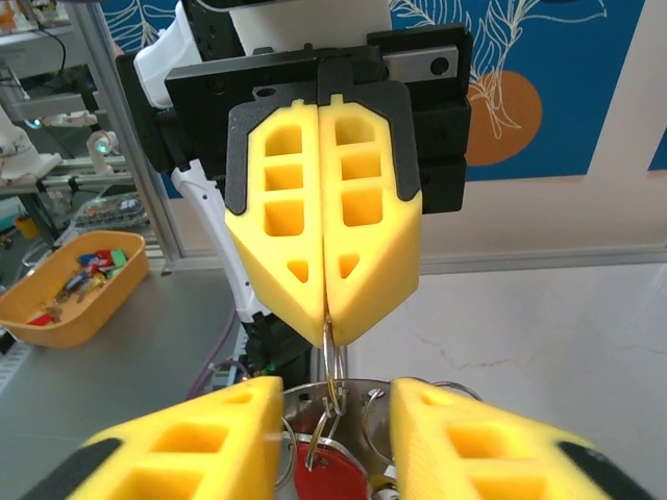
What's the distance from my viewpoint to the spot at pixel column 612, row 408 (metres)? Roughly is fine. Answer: 0.52 metres
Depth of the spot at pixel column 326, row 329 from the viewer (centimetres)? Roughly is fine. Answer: 9 centimetres
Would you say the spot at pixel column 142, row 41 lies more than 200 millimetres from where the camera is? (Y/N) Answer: Y
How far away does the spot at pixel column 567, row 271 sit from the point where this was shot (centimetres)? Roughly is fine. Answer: 73 centimetres
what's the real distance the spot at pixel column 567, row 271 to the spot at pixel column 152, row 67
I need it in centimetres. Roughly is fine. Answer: 71 centimetres
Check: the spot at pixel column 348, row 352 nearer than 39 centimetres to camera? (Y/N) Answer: N
